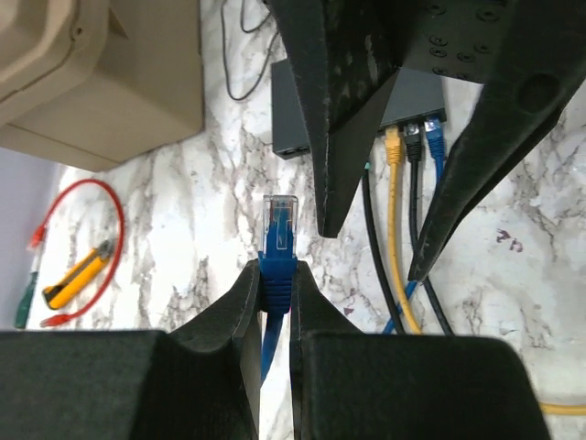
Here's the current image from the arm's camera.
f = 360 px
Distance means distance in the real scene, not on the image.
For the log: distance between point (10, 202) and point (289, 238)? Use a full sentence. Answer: Measured in 3D, the distance from point (10, 202) to point (289, 238) is 59.8 centimeters.
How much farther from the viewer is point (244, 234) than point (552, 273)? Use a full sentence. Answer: The additional distance from the camera to point (244, 234), beyond point (552, 273), is 12.7 centimeters.
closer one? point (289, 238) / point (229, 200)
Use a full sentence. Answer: Of point (289, 238) and point (229, 200), the lower depth value goes to point (289, 238).
